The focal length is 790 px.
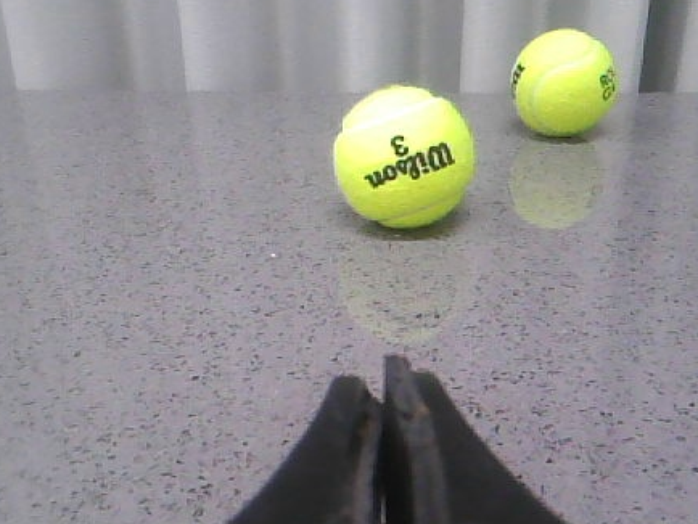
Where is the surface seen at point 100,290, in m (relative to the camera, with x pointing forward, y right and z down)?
(0.342, -0.106, 0.012)

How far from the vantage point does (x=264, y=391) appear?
10.55 inches

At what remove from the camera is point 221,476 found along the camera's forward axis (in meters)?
0.231

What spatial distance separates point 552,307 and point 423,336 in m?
0.056

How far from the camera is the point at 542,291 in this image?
0.325 m

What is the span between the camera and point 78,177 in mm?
479

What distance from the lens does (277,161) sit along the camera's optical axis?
496 millimetres

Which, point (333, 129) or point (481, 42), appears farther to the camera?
point (481, 42)

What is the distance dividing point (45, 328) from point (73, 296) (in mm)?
27

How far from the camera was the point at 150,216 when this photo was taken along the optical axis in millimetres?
418

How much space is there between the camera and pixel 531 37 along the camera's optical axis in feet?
2.092

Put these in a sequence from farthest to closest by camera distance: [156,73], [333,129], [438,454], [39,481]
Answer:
[156,73]
[333,129]
[39,481]
[438,454]

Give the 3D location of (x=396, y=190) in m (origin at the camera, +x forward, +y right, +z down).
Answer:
(0.360, 0.022, -0.033)

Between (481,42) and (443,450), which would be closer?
(443,450)

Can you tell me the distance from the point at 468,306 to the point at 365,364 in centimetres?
5.8

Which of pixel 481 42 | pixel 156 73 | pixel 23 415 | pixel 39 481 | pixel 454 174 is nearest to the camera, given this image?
pixel 39 481

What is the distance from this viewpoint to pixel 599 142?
1.666ft

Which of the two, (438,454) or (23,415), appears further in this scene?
(23,415)

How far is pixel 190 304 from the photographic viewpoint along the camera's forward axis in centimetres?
32.6

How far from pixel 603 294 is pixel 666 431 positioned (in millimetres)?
89

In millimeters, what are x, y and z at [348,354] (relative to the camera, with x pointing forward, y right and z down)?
(288, 0, 34)

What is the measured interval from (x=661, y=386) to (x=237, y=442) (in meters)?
0.140

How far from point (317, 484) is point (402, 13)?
59.5 centimetres
